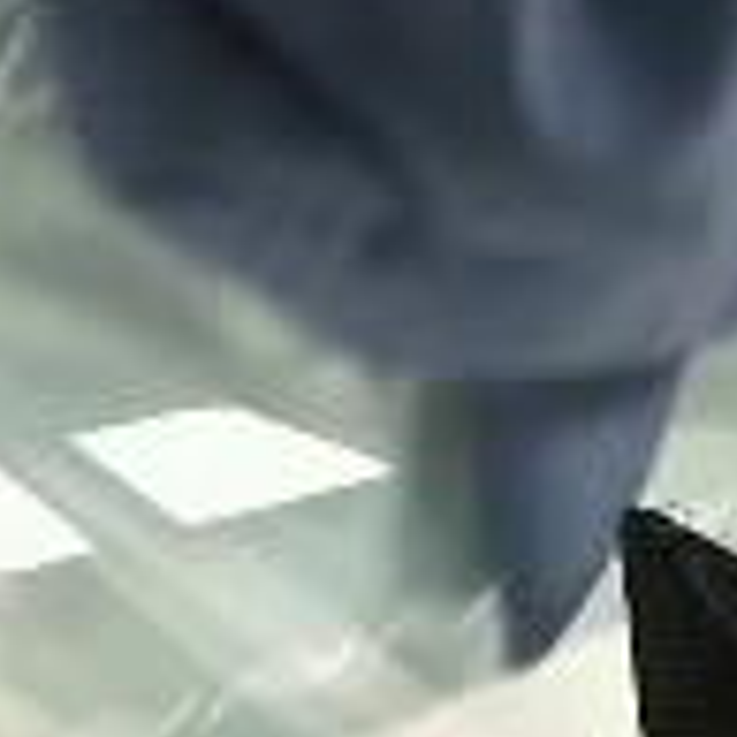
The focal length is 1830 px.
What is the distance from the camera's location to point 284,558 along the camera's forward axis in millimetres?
297

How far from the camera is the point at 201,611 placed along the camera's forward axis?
288mm

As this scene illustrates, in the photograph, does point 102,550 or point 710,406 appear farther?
point 710,406

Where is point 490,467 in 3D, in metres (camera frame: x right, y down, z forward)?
(0.021, 0.017, 0.325)

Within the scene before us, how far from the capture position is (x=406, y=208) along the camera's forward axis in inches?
10.82

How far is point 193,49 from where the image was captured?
24.4cm

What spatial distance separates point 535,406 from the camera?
32.6 centimetres

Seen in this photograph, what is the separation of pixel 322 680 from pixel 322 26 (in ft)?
0.393

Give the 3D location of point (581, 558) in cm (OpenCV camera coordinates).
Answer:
(4.0, 3.6, 35.1)

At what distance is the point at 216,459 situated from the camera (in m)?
0.278

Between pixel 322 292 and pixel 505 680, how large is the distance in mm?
109

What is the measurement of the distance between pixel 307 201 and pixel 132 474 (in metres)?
0.048

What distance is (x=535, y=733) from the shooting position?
36.8 centimetres

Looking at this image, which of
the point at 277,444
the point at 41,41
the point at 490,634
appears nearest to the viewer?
the point at 41,41

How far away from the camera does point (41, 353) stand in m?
0.247

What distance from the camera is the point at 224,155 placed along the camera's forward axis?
25.4cm

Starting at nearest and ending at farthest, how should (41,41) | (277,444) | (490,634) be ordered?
(41,41), (277,444), (490,634)

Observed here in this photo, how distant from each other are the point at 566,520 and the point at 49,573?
117mm

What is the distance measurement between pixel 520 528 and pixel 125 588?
91 mm

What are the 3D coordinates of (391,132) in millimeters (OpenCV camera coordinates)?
(3, -34, 263)

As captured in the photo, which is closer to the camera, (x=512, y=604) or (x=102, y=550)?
(x=102, y=550)

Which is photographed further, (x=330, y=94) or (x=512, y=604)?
(x=512, y=604)
